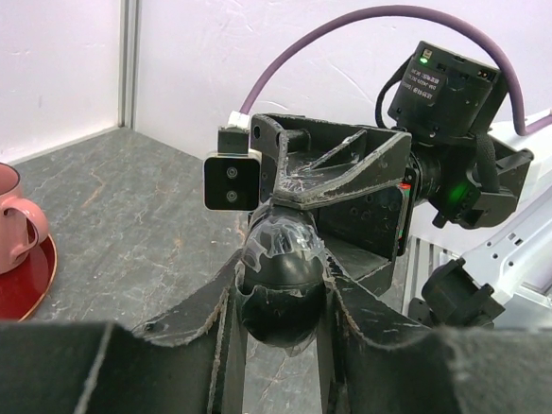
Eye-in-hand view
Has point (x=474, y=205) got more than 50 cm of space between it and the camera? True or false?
False.

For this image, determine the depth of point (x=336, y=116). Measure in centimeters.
Approx. 73 cm.

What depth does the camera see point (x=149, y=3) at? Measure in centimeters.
Approx. 78 cm.

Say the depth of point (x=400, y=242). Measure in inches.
Approx. 8 in.

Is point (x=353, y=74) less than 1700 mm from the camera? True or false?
True.

